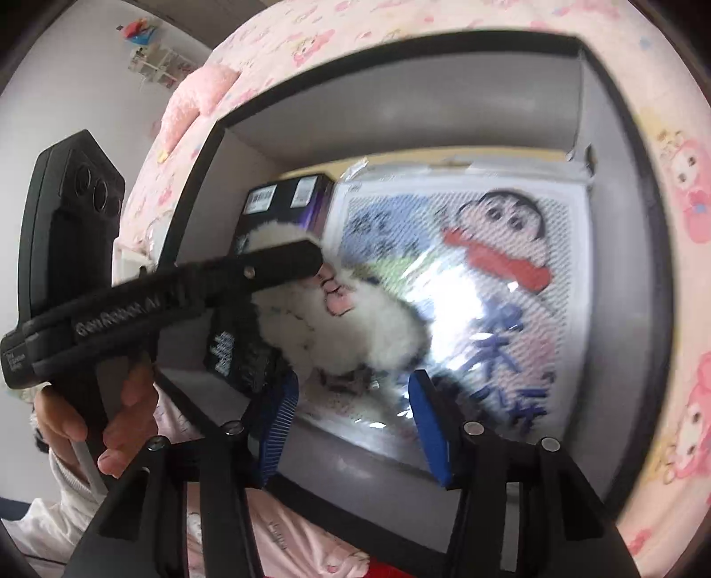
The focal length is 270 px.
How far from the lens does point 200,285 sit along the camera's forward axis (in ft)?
0.271

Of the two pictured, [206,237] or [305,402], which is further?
[206,237]

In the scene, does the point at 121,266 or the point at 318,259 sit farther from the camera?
the point at 121,266

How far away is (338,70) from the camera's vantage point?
0.131 m

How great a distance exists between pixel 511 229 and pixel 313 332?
0.120 m

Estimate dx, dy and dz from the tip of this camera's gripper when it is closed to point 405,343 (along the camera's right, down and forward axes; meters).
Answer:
(0.026, -0.017, 0.006)

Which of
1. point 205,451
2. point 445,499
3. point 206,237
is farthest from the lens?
point 206,237

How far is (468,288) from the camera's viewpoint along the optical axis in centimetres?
12.9

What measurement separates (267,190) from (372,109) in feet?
0.391

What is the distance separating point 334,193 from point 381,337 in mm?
115

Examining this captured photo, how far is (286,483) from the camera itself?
0.310 ft

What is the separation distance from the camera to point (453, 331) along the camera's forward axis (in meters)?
0.130

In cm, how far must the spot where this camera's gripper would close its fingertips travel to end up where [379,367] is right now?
1.8

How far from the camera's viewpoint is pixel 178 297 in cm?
7.4

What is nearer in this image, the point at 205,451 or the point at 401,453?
the point at 205,451

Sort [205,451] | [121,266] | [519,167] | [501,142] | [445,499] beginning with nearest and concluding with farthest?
[205,451], [445,499], [519,167], [501,142], [121,266]

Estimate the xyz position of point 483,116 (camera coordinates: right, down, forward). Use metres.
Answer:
(0.088, -0.126, 0.136)

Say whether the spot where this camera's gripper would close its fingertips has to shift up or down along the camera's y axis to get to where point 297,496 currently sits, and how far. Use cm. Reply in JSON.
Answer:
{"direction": "down", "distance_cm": 4.0}

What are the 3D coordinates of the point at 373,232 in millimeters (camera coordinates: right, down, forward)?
(13, -45, 167)

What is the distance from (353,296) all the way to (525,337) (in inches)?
3.56

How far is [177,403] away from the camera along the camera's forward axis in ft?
0.458

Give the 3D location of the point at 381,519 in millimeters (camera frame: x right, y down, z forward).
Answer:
(11, 81, 79)

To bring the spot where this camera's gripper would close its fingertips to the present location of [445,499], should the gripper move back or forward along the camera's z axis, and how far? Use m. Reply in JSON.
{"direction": "back", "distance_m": 0.030}

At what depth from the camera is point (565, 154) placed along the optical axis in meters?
0.122

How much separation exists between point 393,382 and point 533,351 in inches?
2.95

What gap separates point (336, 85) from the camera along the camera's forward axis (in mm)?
146

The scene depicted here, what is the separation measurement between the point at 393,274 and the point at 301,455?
11.1 cm
